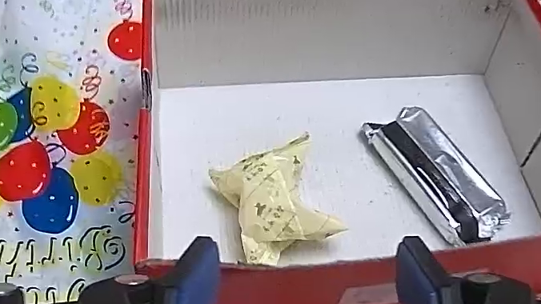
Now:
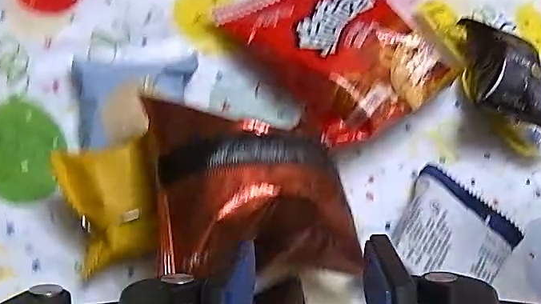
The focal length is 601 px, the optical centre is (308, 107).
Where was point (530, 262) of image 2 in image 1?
out of view
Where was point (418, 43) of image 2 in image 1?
out of view
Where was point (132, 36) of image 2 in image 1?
out of view
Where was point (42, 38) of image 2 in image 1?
out of view
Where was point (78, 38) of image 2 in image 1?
out of view
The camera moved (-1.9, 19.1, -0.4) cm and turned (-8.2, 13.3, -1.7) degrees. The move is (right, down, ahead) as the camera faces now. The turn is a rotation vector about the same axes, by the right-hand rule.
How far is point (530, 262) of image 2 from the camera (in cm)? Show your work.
In image 1: out of view, so can't triangulate
Depth by eye ~ 30.5 cm
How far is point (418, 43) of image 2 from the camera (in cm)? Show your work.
In image 1: out of view, so can't triangulate
Depth by eye ~ 31.7 cm
